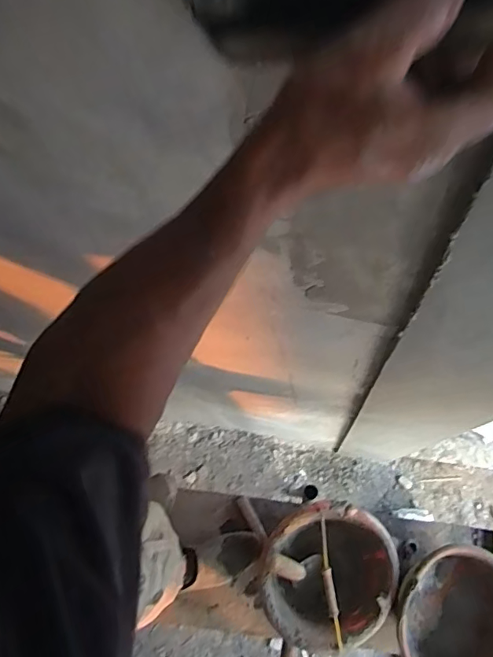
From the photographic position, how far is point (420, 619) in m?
1.11

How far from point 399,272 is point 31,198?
446 mm

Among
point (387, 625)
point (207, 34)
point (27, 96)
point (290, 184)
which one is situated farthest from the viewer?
point (387, 625)

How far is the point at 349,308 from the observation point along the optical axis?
70.5 centimetres

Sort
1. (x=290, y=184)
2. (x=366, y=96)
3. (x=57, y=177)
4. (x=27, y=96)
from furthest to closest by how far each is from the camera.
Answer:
(x=57, y=177)
(x=27, y=96)
(x=290, y=184)
(x=366, y=96)

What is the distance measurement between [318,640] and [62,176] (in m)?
1.01

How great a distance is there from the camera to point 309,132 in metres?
0.22

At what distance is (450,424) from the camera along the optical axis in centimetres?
129.8

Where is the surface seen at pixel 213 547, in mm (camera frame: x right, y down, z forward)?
(-62, 536, 1224)

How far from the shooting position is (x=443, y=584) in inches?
43.21

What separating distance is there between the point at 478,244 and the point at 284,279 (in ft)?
0.97

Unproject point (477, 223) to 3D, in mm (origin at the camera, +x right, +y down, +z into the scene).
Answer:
(208, -94, 386)

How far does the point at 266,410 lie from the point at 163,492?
2.166 feet

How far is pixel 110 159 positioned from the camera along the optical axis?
1.592 ft

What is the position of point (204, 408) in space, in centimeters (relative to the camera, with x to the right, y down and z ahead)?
(-20.2, 45.7, 285.6)

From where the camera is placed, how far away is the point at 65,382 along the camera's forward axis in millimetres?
325

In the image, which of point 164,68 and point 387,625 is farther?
point 387,625

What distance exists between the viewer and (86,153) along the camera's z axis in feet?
1.60

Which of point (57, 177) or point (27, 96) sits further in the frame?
point (57, 177)

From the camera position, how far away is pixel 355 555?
1.18 meters

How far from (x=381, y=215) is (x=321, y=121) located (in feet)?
0.86

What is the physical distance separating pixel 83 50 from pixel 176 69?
0.07 m

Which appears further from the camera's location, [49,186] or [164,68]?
[49,186]
